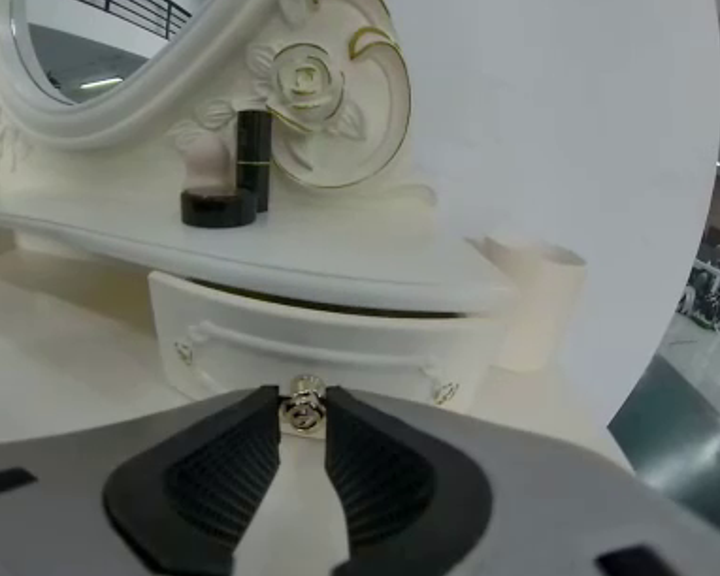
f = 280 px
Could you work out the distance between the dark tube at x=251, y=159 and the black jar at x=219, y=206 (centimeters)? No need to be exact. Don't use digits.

Five centimetres

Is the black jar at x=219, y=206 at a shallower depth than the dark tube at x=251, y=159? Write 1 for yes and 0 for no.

1

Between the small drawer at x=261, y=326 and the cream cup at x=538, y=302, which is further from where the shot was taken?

The cream cup

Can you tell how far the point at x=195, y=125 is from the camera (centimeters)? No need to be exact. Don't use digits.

Nineteen centimetres

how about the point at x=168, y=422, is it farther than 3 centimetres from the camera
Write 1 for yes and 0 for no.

1

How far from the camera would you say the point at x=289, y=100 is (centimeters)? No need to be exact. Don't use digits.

Seventeen centimetres

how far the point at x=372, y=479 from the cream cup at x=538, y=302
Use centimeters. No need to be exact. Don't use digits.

Fifteen centimetres

